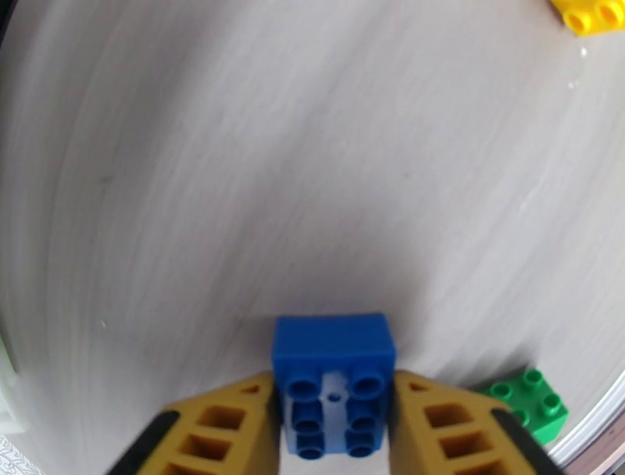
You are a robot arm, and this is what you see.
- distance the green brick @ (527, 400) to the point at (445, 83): 11.6 cm.
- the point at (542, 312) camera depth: 9.9 cm.
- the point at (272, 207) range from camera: 8.3 cm.
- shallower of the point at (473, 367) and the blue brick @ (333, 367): The blue brick @ (333, 367).
